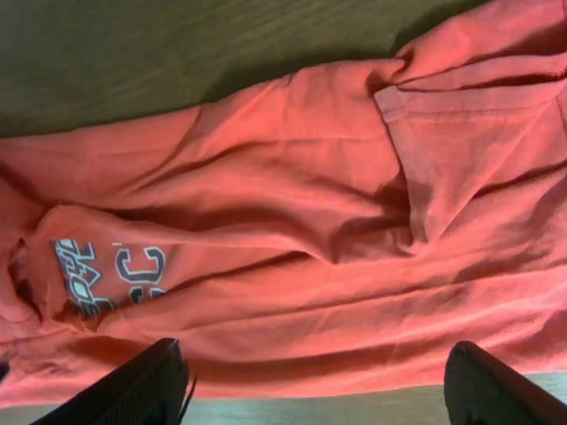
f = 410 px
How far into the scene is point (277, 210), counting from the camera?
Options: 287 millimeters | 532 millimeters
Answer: 287 millimeters
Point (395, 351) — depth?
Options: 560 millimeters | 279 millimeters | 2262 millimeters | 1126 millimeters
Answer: 279 millimeters
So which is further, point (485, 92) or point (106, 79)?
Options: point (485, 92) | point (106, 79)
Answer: point (106, 79)
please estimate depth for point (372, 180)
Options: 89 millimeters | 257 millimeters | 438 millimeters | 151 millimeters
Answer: 257 millimeters
